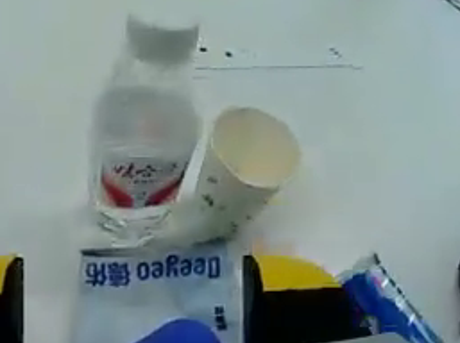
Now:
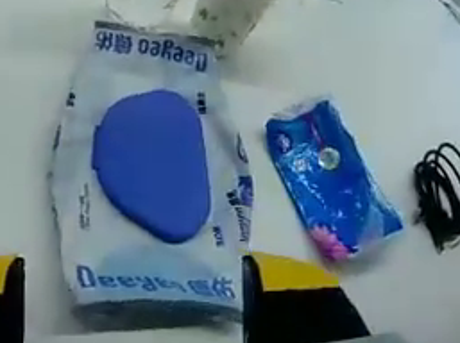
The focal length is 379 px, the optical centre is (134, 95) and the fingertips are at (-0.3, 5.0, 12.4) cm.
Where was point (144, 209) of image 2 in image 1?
out of view
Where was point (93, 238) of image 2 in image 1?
out of view
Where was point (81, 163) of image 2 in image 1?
out of view
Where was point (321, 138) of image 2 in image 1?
[360, 308]
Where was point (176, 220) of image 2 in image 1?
out of view
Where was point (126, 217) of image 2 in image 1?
out of view
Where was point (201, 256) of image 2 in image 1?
out of view
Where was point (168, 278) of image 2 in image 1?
out of view
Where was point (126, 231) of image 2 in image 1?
out of view
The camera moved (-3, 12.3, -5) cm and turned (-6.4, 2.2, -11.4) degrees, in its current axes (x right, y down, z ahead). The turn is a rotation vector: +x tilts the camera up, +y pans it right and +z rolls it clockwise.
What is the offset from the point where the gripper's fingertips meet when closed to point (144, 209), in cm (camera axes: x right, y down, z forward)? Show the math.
In image 1: out of view, so can't triangulate
Depth by eye: about 20.6 cm
Right of the camera: about 0.6 cm
Down from the camera: about 6.5 cm
Offset = (right, down, depth) - fingertips = (0.6, 6.5, 20.6) - (-0.3, 5.0, 12.4) = (0.9, 1.5, 8.2) cm
Between the fingers? no
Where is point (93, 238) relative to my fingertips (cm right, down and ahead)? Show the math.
In image 1: out of view, so can't triangulate
Depth by eye: about 18.4 cm
Right of the camera: about -2.1 cm
Down from the camera: about 7.4 cm
Offset = (right, down, depth) - fingertips = (-2.1, 7.4, 18.4) - (-0.3, 5.0, 12.4) = (-1.8, 2.4, 6.0) cm
Between the fingers? no
